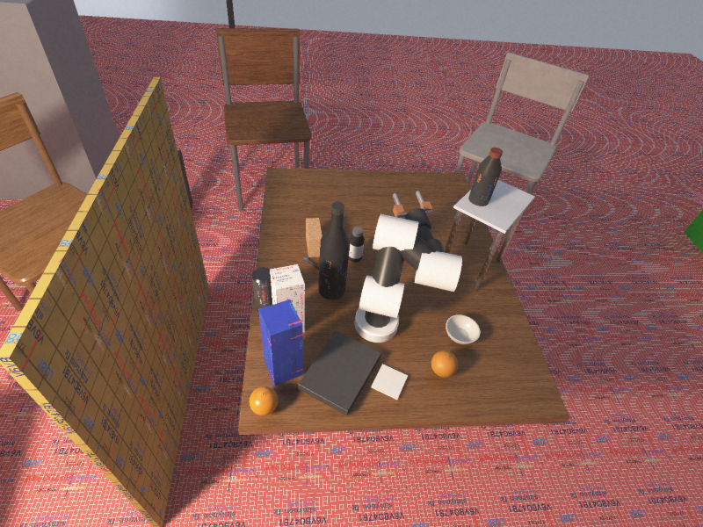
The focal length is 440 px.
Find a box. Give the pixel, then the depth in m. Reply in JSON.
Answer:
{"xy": [281, 341], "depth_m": 0.901}

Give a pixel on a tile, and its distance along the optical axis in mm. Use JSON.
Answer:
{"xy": [389, 381], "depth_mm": 1040}

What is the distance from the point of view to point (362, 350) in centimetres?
107.4

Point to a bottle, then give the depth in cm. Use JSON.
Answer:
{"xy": [334, 256], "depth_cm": 108.6}

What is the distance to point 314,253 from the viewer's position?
4.288 ft

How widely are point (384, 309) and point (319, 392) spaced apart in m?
0.24

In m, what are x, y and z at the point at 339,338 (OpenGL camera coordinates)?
(-0.030, -0.188, -1.094)

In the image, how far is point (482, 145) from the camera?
2.37 meters

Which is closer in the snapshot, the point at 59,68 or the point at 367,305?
the point at 367,305

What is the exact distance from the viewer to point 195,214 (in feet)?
8.13

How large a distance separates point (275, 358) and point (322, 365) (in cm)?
14.2

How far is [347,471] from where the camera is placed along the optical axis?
158.1 cm

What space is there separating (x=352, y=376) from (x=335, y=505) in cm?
74.3

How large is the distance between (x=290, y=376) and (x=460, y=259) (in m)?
0.48

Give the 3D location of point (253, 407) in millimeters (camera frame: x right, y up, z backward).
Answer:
(-210, -307, -934)

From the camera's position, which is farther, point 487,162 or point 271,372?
point 487,162

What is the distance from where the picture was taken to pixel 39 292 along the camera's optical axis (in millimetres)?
763

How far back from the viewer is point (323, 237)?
1.08 metres

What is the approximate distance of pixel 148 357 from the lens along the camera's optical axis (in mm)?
1284

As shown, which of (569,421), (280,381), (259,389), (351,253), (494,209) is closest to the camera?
(259,389)
